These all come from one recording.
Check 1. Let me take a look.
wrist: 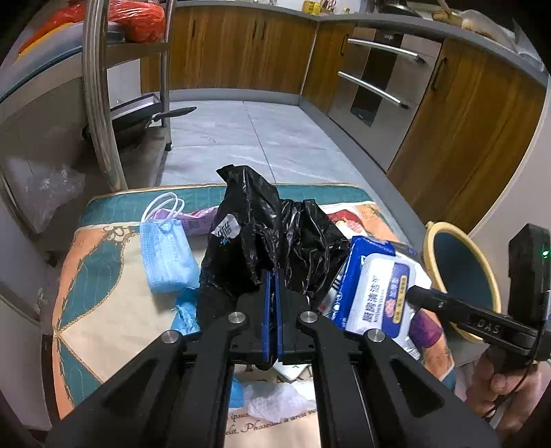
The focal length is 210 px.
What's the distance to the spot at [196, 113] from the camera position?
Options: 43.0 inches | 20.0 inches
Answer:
43.0 inches
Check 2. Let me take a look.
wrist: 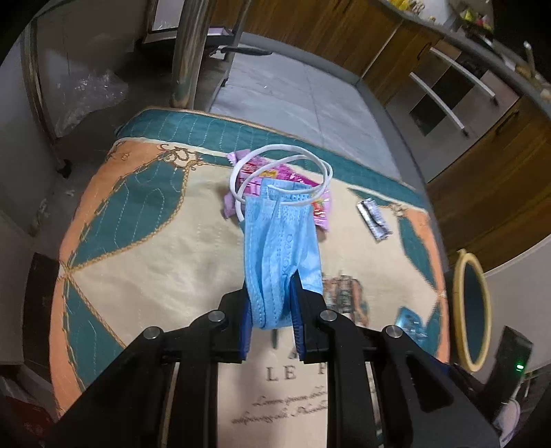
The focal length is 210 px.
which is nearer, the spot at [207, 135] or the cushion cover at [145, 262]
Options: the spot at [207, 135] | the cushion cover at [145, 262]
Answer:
the cushion cover at [145, 262]
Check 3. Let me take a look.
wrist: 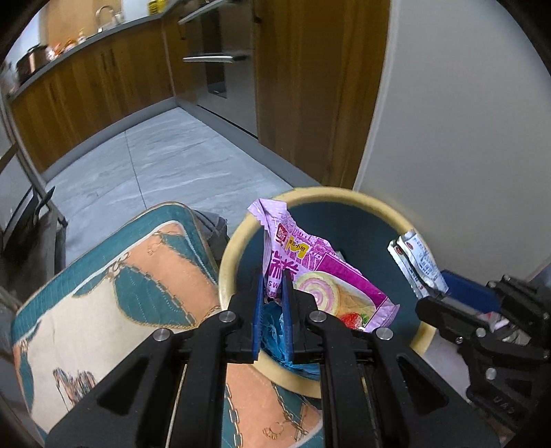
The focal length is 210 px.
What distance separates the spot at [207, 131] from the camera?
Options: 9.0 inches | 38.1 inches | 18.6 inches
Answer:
38.1 inches
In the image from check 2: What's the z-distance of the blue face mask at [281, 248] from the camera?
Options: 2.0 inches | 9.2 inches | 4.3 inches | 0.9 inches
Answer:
4.3 inches
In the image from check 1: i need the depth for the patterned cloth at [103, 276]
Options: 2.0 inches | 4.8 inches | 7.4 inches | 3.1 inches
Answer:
7.4 inches
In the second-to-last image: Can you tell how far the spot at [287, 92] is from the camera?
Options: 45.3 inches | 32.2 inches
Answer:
32.2 inches
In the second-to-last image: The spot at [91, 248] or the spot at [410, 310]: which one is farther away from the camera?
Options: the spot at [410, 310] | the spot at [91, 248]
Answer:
the spot at [410, 310]
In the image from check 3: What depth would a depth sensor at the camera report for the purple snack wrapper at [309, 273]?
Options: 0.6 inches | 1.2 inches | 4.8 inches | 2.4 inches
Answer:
4.8 inches
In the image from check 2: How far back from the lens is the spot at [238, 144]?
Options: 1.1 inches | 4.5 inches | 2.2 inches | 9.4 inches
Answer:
9.4 inches
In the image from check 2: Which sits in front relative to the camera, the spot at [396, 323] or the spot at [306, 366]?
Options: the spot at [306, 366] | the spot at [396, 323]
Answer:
the spot at [306, 366]
